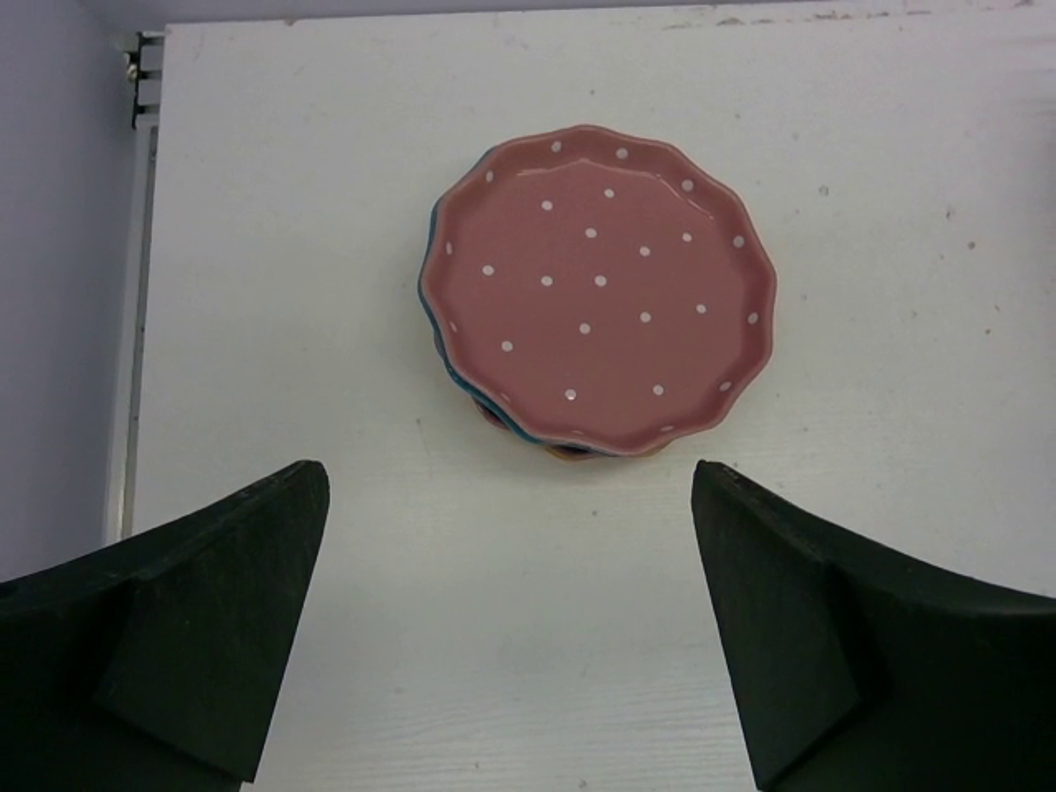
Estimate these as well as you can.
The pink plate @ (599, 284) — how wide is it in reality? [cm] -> 19.1 centimeters.
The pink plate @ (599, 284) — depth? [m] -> 0.359 meters.
